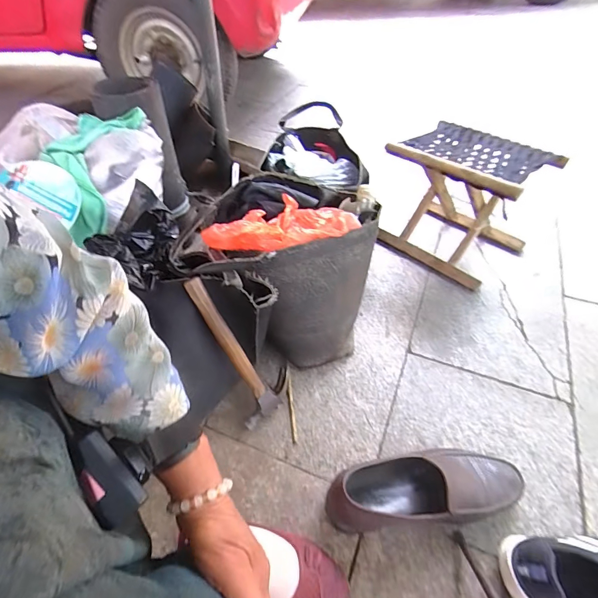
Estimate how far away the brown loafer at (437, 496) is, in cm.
53.6
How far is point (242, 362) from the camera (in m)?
0.590
